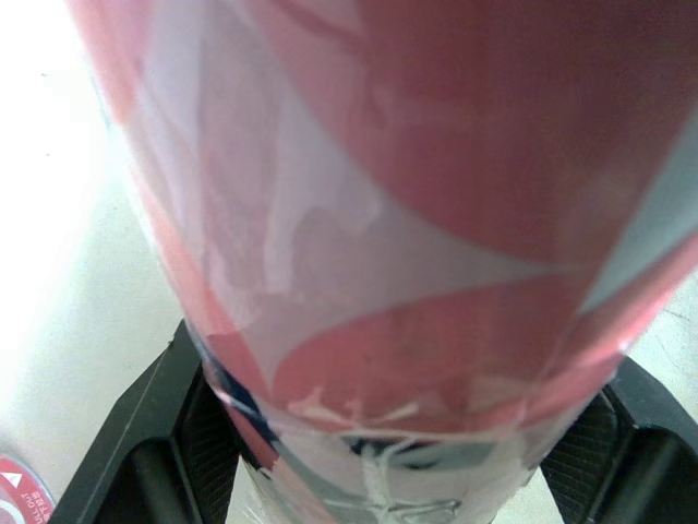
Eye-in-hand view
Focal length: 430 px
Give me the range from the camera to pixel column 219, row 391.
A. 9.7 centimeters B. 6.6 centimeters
B. 6.6 centimeters
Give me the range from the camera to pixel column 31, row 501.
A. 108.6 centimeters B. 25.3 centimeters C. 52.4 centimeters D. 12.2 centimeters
D. 12.2 centimeters
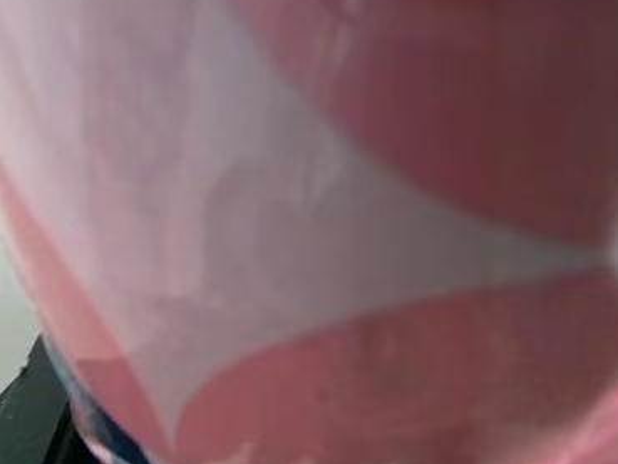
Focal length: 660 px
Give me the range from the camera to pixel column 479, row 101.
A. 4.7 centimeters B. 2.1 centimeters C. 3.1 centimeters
A. 4.7 centimeters
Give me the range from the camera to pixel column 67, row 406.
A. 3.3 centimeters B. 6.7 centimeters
B. 6.7 centimeters
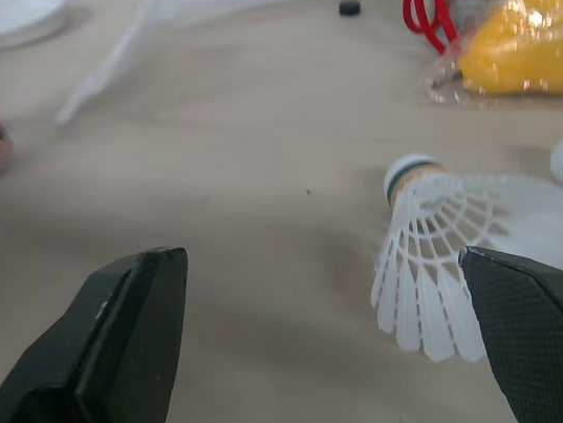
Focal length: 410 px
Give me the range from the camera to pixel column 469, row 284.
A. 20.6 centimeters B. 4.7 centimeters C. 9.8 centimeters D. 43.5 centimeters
C. 9.8 centimeters
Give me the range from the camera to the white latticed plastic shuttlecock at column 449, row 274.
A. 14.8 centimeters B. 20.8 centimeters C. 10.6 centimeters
A. 14.8 centimeters
